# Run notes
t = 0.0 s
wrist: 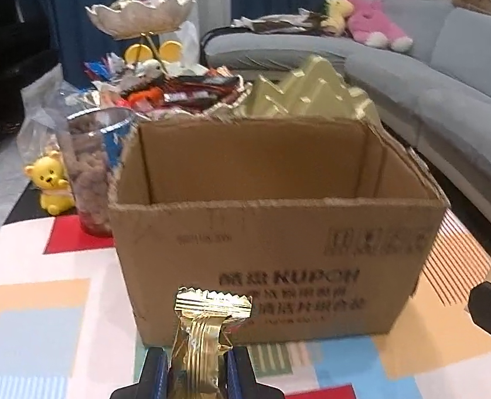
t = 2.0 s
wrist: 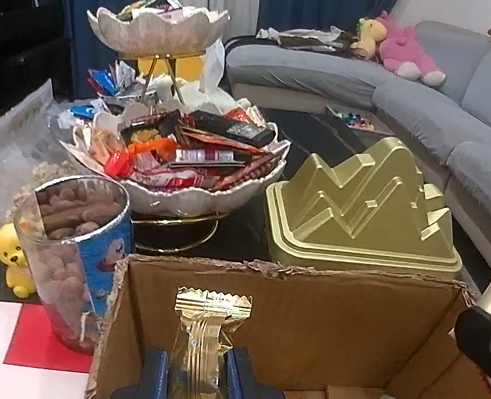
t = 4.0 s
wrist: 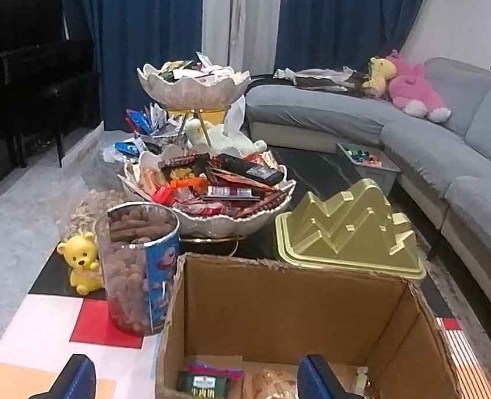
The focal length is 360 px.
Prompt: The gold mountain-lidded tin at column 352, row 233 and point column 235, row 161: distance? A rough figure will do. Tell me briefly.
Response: Roughly 0.29 metres.

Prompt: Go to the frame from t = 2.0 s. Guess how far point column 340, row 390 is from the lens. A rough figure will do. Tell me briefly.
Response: It's roughly 0.28 metres from the lens.

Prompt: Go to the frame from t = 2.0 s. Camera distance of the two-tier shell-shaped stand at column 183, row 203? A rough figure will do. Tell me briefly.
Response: I'd estimate 0.36 metres.

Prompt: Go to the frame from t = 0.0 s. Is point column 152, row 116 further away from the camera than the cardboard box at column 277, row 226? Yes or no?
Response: Yes.

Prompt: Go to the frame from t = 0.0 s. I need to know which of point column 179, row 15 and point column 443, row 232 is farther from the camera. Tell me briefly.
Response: Probably point column 179, row 15.

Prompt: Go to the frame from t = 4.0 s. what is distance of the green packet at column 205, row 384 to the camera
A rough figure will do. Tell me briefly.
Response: Roughly 0.30 metres from the viewpoint.

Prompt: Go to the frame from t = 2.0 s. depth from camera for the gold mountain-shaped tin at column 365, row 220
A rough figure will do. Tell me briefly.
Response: Approximately 0.31 metres.

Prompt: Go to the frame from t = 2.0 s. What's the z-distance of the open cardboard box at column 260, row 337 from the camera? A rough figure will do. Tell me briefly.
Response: Looks like 0.23 metres.

